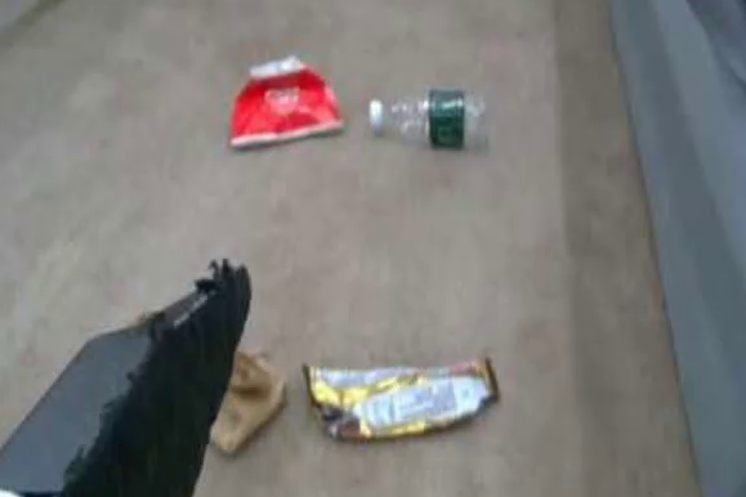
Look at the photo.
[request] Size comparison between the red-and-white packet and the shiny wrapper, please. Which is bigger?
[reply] bigger is the shiny wrapper
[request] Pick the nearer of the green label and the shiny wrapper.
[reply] Looks like the shiny wrapper.
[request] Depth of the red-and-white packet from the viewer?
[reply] It's 94.6 cm away.
